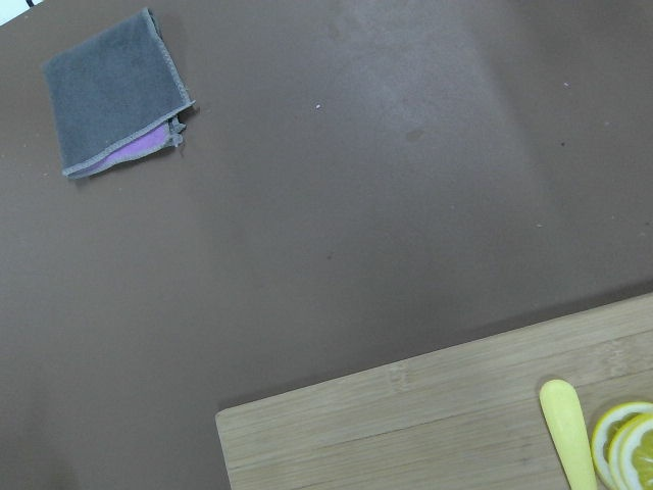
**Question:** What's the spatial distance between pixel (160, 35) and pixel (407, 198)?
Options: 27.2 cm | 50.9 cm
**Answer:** 27.2 cm

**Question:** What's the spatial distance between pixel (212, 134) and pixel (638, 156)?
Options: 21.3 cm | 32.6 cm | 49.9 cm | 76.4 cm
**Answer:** 32.6 cm

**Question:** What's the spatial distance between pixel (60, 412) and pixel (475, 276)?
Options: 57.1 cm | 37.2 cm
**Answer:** 37.2 cm

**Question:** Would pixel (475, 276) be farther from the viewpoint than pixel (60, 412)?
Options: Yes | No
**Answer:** No

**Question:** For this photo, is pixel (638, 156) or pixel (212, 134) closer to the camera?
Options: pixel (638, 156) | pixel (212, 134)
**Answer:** pixel (638, 156)

